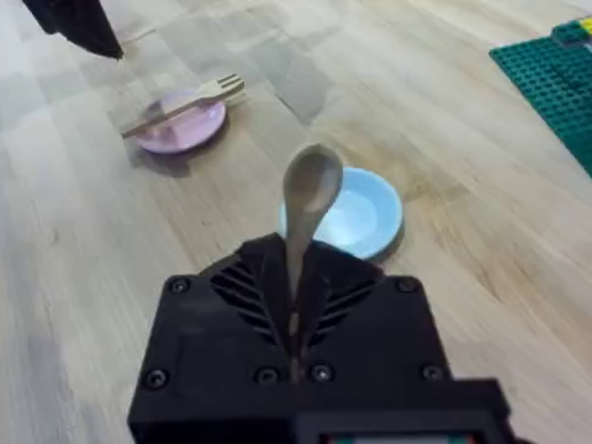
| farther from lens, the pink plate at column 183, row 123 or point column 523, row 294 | The pink plate at column 183, row 123. |
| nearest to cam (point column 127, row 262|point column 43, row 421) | Point column 43, row 421. |
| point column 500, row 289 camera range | 259 mm. |
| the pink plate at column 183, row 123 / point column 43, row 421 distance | 241 mm. |
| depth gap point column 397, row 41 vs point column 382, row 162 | 92 mm. |
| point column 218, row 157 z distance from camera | 360 mm. |
